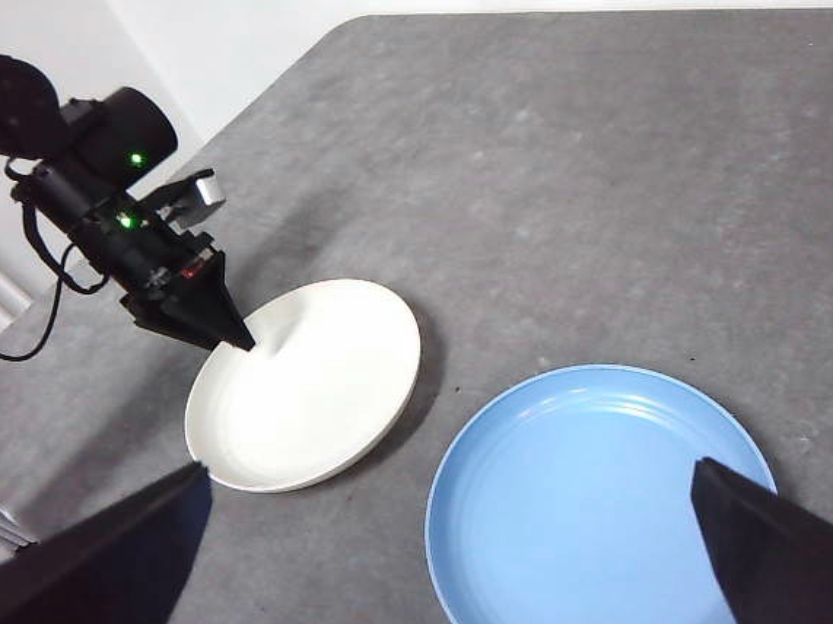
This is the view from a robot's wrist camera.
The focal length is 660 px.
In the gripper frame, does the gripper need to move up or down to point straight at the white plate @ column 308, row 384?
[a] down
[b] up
a
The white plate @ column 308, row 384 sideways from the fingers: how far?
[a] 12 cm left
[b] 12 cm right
a
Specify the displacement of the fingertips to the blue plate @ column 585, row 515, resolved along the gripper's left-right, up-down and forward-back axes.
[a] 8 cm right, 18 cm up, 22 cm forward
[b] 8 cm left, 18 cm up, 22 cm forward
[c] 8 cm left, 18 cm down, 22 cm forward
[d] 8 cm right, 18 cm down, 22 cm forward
d
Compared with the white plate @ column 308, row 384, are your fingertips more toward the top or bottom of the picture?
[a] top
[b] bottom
b
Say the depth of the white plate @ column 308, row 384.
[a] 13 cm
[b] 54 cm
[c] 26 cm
b
